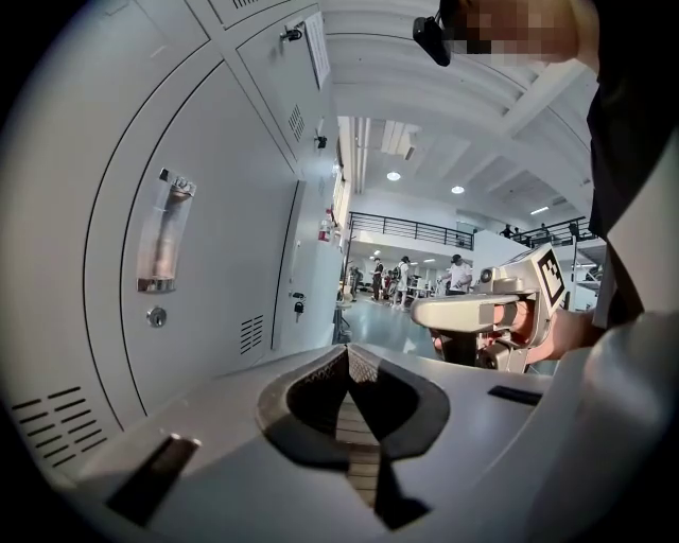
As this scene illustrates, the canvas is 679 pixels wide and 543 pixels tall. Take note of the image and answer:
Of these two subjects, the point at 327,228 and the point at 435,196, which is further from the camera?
the point at 435,196

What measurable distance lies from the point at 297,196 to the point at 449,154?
213.07 inches

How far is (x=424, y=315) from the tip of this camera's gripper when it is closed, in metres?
0.072

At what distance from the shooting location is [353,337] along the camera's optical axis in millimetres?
2142

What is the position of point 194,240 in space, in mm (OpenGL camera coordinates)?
(-150, 30, -131)

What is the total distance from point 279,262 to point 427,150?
5.371 meters

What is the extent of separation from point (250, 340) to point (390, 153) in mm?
5640

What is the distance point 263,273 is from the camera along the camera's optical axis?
28.0 cm

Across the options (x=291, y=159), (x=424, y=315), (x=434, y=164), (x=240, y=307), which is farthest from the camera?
(x=434, y=164)

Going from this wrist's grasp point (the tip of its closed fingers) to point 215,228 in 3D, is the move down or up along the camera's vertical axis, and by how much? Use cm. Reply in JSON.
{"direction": "up", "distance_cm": 10.1}

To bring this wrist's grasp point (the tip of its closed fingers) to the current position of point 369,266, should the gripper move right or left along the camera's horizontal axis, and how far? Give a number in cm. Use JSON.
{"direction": "right", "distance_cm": 101.2}

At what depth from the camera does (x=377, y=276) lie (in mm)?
4847

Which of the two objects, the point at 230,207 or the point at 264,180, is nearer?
the point at 230,207

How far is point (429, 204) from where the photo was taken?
210.84 inches

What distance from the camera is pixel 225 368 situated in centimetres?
18.6

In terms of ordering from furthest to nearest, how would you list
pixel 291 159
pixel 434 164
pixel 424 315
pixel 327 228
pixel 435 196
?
1. pixel 435 196
2. pixel 434 164
3. pixel 327 228
4. pixel 291 159
5. pixel 424 315

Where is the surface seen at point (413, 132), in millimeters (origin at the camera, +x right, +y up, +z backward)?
(1911, 3581, -3219)

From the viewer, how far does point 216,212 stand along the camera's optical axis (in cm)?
15.4

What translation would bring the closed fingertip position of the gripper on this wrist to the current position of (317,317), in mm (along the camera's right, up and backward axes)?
(-112, -175, -619)

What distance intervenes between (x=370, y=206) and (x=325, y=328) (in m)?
5.691

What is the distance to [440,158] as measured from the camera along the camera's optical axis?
12.157ft

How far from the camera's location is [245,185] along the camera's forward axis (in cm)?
19.1

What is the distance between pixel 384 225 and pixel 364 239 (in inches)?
35.60

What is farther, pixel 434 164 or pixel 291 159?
pixel 434 164

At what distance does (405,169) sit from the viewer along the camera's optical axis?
4582 millimetres

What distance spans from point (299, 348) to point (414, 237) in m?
5.883

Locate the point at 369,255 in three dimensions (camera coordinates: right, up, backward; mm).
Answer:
(1056, 492, -5624)
